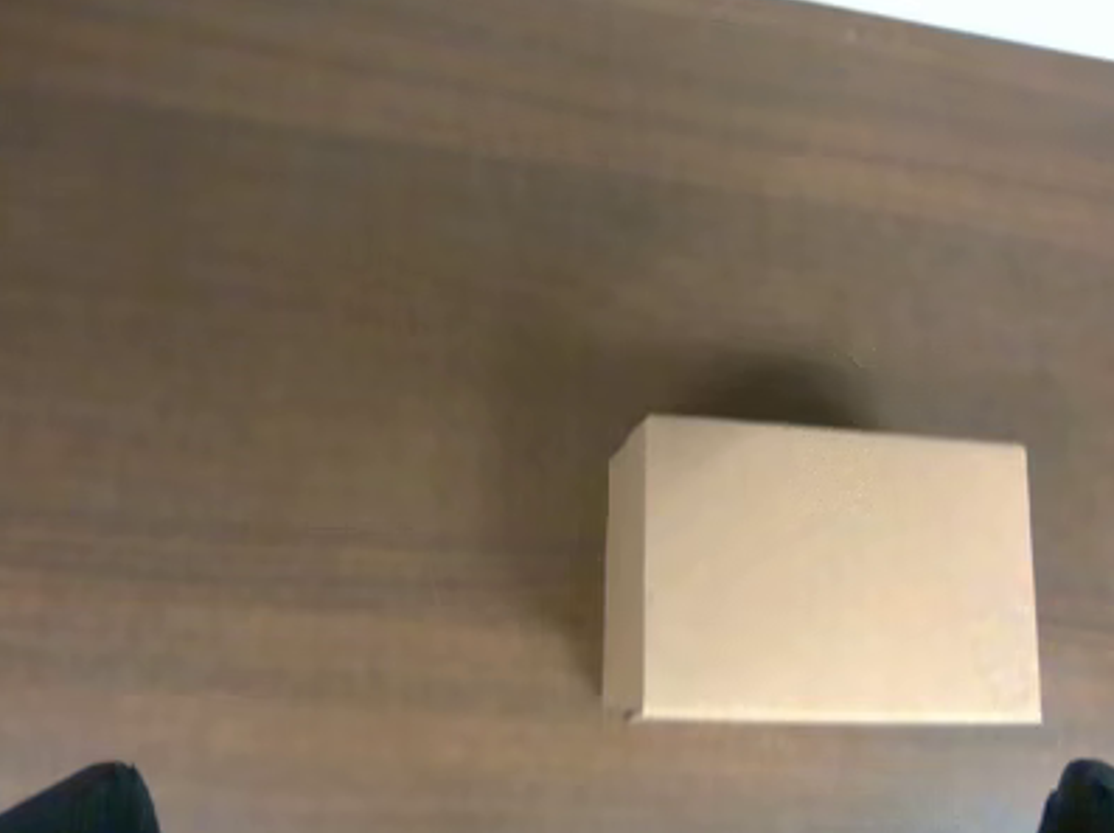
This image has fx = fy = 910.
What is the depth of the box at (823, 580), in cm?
42.7
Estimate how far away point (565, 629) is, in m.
0.501
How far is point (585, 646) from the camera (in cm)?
50.2
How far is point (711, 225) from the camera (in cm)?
56.6
